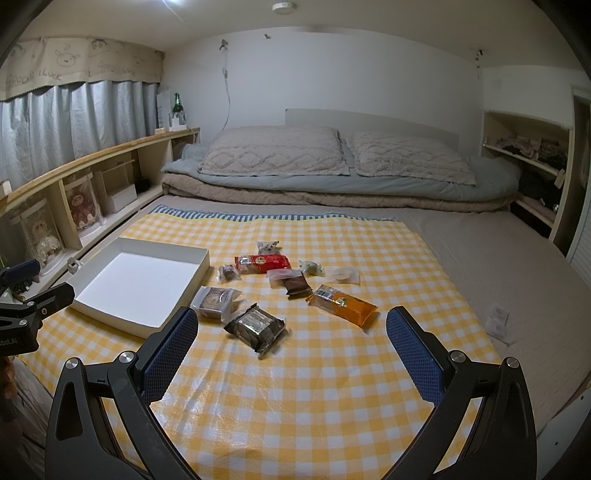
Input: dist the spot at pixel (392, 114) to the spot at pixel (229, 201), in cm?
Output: around 107.7 cm
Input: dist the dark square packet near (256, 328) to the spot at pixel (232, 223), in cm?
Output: around 46.6 cm
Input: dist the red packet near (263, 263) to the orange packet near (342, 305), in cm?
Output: around 21.5 cm
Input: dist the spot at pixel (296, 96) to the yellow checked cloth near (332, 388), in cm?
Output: around 135.4 cm
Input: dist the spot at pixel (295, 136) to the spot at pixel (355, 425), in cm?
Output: around 114.6 cm
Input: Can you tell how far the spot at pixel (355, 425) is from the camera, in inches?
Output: around 8.5 in
